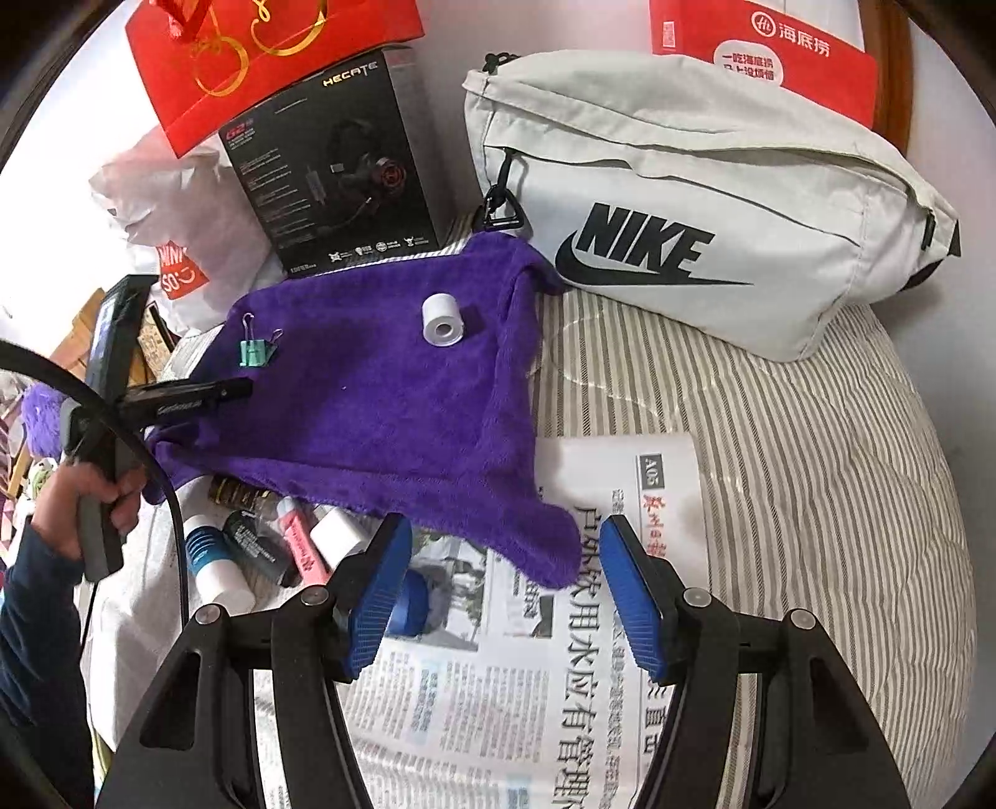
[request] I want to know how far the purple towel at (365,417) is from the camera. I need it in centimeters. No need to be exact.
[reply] 26 centimeters
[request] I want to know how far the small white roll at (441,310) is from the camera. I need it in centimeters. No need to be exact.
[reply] 27 centimeters
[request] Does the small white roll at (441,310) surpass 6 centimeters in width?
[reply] no
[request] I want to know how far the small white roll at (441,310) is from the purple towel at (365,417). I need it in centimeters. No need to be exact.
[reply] 9 centimeters
